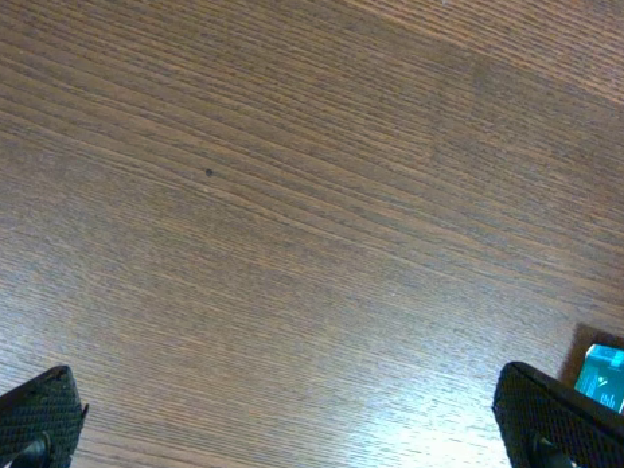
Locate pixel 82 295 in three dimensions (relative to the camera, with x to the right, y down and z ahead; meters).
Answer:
(-0.117, 0.031, 0.216)

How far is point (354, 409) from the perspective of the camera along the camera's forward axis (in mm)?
242

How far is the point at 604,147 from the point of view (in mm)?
219

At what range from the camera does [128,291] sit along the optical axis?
0.714ft

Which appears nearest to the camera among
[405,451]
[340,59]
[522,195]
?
[340,59]

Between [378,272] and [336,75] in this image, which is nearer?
[336,75]

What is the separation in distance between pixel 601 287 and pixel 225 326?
0.20m

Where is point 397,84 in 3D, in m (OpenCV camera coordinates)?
(0.040, -0.070, 0.205)

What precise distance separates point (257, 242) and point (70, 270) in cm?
9.5

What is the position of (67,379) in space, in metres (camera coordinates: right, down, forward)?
(-0.051, 0.031, 0.089)

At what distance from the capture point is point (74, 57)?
0.19 m

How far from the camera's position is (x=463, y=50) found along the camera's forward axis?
20.4 cm

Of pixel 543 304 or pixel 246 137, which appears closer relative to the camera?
pixel 246 137

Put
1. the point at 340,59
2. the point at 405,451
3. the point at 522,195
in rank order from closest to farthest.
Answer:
the point at 340,59 < the point at 522,195 < the point at 405,451

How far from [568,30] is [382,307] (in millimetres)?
158

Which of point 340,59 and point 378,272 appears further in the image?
point 378,272

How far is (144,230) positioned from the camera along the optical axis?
21.1 centimetres

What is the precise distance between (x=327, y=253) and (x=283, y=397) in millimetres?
84

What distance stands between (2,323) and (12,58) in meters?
0.13

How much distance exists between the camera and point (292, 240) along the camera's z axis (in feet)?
0.71

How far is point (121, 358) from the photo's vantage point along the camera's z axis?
0.740 ft

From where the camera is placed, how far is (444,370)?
0.788 ft
